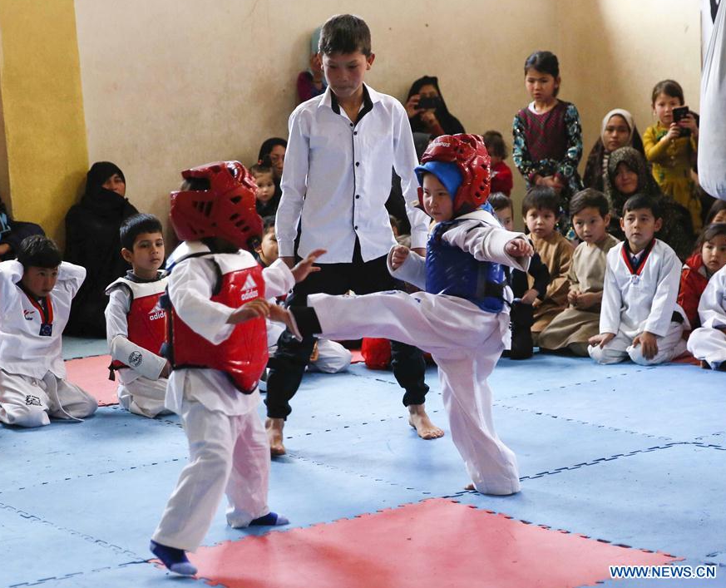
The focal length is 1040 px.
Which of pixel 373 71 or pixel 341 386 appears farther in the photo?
pixel 373 71

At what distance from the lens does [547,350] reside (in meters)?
7.16

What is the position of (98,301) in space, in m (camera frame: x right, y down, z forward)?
(-2.14, 0.06, 8.41)

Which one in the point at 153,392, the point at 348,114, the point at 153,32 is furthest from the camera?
the point at 153,32

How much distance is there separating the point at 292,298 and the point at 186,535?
1.67 meters

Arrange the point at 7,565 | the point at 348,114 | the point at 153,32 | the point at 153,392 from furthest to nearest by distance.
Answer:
the point at 153,32 → the point at 153,392 → the point at 348,114 → the point at 7,565

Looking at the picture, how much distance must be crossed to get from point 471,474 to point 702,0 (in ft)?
22.3

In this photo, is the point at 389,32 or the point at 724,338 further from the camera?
the point at 389,32

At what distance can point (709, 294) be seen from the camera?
659cm

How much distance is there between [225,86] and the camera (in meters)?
9.37

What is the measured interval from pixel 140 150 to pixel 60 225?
0.95 m

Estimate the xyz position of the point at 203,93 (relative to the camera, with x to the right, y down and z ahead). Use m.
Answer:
(-1.42, -1.79, 9.27)

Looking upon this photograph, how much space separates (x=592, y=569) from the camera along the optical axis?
3.24 metres

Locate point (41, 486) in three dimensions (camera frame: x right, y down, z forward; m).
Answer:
(-1.35, 0.81, 4.39)

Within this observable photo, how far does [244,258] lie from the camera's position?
357 centimetres

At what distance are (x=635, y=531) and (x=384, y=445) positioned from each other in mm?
1524

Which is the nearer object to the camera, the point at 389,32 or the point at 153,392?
the point at 153,392

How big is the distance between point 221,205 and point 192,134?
19.6 feet

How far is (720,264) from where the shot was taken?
681 cm

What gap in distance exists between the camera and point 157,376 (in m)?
5.67

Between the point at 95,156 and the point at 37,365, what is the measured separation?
3.55 meters

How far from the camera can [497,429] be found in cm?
511

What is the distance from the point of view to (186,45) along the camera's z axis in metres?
9.13
